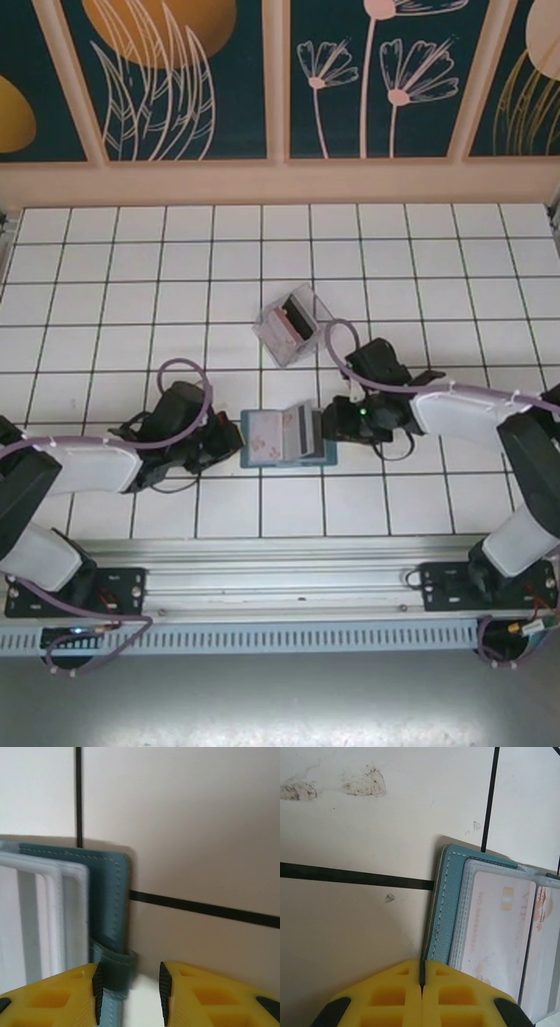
the teal closure strap at (115, 968) camera depth (metres): 0.09
depth reading for the spot at pixel (144, 900) (metres): 0.09
extra depth of the spot at pixel (94, 837) over the spot at pixel (264, 779) (metres): 0.03
